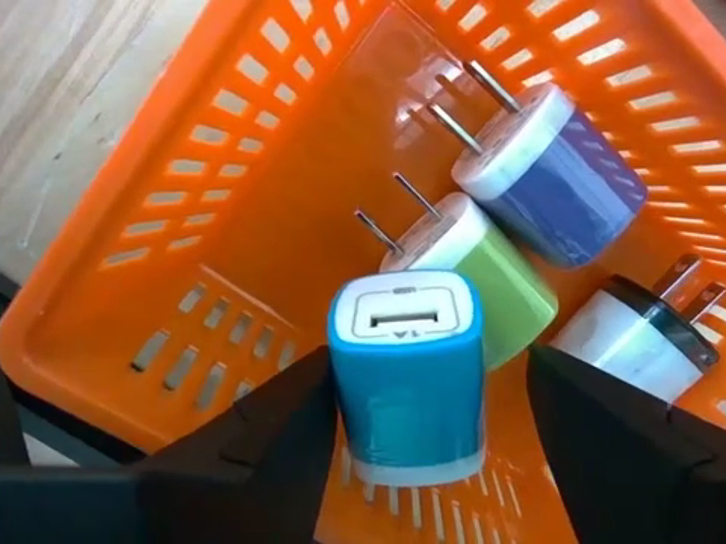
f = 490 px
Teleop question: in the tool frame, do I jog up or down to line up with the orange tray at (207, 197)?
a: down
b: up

b

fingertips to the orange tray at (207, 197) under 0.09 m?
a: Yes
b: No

a

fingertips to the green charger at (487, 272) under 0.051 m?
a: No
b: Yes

b

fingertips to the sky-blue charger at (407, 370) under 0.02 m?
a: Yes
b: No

b

